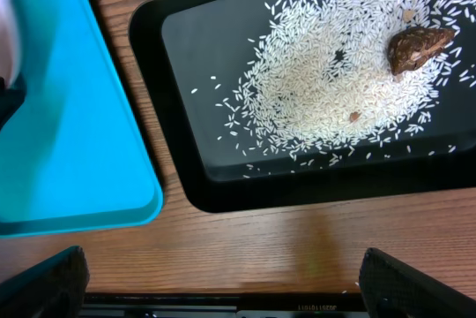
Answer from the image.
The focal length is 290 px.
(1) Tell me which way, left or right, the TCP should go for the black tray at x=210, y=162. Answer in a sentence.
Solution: Relative to the gripper, the black tray at x=210, y=162 is on the left.
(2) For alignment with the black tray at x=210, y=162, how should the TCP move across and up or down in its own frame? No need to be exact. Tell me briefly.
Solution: Go 1 centimetre to the left and 6 centimetres down.
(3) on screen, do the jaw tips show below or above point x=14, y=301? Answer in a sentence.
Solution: In the frame, the jaw tips are above point x=14, y=301.
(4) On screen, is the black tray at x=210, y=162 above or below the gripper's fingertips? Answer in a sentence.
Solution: The black tray at x=210, y=162 appears above the gripper's fingertips in the frame.
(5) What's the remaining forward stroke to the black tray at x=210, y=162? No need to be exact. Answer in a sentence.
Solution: Measured along the approach axis, the fingertips are short of the black tray at x=210, y=162 by 20 centimetres.
